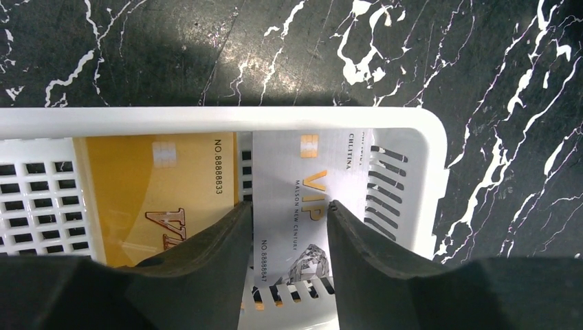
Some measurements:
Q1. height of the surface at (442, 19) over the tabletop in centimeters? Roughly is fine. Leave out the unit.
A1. 0

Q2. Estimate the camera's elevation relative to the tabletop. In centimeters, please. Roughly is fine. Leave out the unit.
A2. 14

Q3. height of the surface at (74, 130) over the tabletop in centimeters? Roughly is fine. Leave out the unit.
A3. 4

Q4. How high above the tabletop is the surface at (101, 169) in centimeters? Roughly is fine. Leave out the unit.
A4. 2

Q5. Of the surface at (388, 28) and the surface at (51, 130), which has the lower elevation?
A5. surface at (388, 28)

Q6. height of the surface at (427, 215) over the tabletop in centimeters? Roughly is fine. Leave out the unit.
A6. 4

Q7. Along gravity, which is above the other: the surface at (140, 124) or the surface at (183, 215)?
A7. surface at (140, 124)

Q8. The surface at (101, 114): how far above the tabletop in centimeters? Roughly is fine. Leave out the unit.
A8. 4

